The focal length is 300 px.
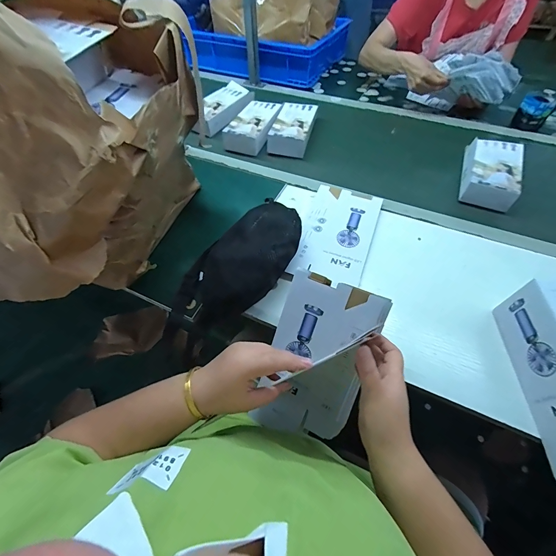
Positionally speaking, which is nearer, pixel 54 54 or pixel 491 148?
pixel 54 54

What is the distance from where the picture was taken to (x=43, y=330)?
4.619ft

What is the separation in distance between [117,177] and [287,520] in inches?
16.38

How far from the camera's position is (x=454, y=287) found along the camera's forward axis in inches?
21.39

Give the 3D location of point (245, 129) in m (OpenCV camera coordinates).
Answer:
(-0.085, -0.385, 0.787)

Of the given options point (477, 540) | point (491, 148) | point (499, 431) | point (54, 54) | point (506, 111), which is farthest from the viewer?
point (499, 431)

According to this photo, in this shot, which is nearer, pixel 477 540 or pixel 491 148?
pixel 477 540

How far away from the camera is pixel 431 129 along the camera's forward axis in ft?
2.783

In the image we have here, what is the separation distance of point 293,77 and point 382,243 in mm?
724

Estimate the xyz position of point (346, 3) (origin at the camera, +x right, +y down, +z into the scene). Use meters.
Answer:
(0.278, -1.110, 1.223)

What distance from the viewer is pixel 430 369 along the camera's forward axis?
1.565ft

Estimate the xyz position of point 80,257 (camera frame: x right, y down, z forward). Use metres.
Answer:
(-0.271, -0.028, 0.415)

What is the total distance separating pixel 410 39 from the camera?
941mm

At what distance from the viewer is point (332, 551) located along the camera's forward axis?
0.253 m

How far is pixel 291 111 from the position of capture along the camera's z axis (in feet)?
2.712

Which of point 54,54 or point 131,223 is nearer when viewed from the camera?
point 54,54

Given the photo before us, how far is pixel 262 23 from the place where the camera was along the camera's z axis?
95.1 centimetres

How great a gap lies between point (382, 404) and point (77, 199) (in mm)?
421

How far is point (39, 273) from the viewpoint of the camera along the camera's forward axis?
0.371m

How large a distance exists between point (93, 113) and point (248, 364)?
1.133ft

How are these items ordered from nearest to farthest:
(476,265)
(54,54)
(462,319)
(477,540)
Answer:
(477,540) → (54,54) → (462,319) → (476,265)

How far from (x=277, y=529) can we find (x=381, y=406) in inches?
6.13

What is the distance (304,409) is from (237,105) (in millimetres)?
847
